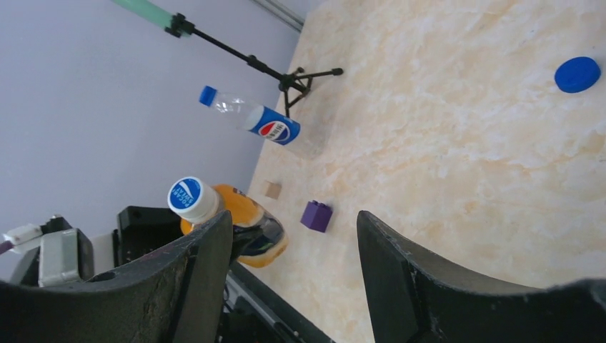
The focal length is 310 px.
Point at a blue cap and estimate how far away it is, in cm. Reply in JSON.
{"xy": [577, 73], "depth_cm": 27.2}
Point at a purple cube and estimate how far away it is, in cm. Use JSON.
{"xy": [319, 212], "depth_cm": 49.0}
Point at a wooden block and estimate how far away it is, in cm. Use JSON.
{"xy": [272, 189], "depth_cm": 66.6}
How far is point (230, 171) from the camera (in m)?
0.835
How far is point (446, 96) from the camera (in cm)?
39.4
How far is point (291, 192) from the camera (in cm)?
62.9
